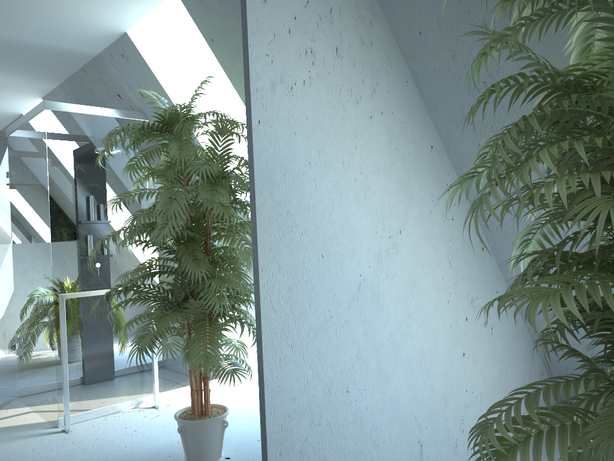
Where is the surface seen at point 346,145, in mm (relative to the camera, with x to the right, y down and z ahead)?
(151, -326, 2041)

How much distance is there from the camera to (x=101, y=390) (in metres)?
1.41

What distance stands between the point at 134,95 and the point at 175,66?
17 centimetres

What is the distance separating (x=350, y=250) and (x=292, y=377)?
1.71ft

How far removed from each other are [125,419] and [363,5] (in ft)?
5.70

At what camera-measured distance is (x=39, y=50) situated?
1340 mm

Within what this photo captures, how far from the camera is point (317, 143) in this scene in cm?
194

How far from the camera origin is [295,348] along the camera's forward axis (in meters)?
1.84

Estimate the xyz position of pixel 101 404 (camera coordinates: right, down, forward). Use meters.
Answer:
(-0.55, 0.46, 1.41)

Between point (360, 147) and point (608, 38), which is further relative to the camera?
point (360, 147)

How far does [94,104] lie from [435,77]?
143 cm

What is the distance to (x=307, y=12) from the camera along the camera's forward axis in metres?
1.93

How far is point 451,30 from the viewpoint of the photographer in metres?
2.09

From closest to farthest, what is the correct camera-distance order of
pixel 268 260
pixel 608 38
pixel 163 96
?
1. pixel 608 38
2. pixel 163 96
3. pixel 268 260

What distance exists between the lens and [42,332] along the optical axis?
1319 millimetres

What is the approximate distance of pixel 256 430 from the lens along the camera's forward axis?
1734 millimetres

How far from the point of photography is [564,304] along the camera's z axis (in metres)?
1.31

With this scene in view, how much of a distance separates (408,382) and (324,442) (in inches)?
19.8

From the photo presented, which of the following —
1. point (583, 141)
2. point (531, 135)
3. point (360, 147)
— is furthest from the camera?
point (360, 147)

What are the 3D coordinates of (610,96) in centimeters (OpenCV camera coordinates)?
(67, -30, 117)

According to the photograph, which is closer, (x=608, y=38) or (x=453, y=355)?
(x=608, y=38)

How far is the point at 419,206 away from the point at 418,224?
0.08 m
